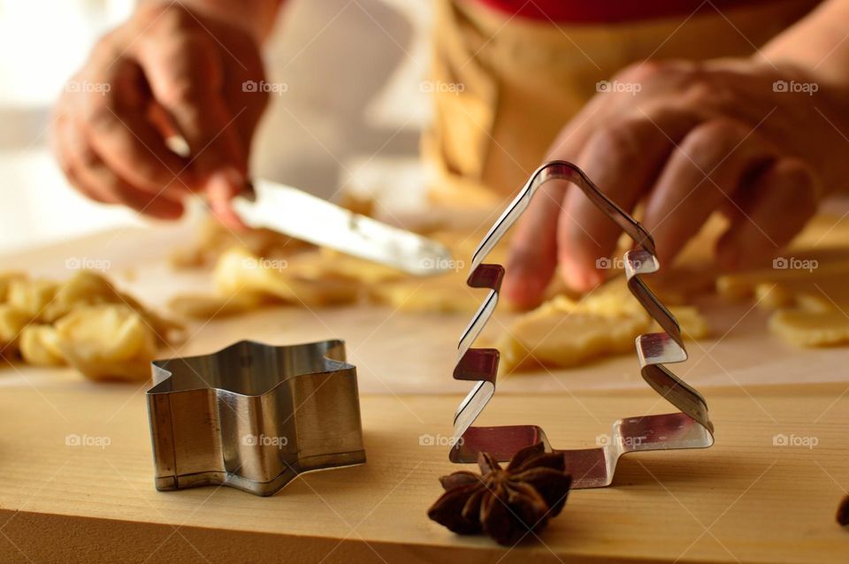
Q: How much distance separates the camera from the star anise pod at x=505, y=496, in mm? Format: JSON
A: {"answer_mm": 275}
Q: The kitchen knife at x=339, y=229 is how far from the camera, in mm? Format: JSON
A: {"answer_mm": 449}
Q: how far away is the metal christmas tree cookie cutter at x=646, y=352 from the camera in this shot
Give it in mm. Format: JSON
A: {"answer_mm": 294}
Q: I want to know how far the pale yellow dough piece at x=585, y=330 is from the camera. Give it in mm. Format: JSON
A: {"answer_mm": 371}
